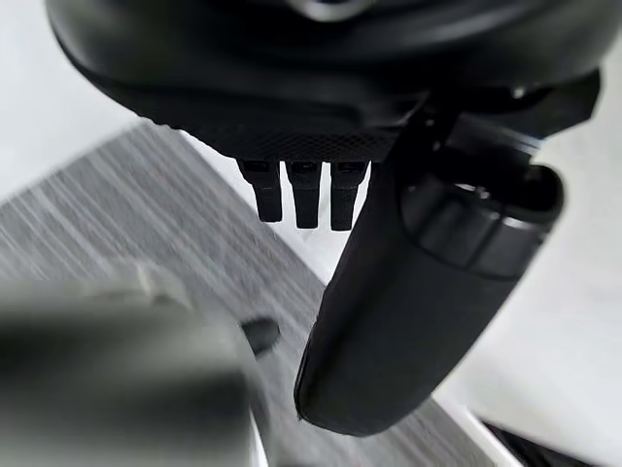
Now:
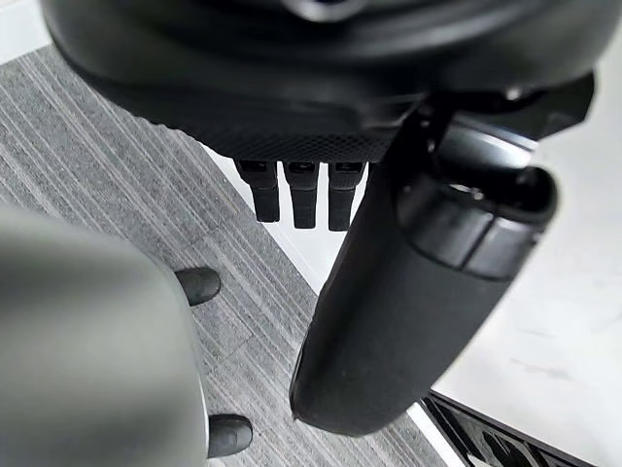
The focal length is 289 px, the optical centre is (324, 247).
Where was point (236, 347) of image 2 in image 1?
hidden
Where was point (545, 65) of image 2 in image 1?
on the gripper
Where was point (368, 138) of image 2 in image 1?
on the gripper
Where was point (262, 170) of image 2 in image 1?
on the gripper
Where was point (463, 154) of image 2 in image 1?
on the gripper
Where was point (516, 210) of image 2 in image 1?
on the gripper
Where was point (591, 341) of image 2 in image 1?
out of view
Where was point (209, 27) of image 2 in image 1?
on the gripper
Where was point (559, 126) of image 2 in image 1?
on the gripper
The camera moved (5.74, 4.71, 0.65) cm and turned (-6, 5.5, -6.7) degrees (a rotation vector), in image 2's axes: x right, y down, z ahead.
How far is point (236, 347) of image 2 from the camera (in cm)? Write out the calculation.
Match in image 1: hidden, so can't triangulate
Estimated depth ≈ 55.0 cm
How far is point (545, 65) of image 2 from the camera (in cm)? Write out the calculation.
Match in image 1: it moves with the camera, so can't triangulate
Estimated depth ≈ 4.3 cm
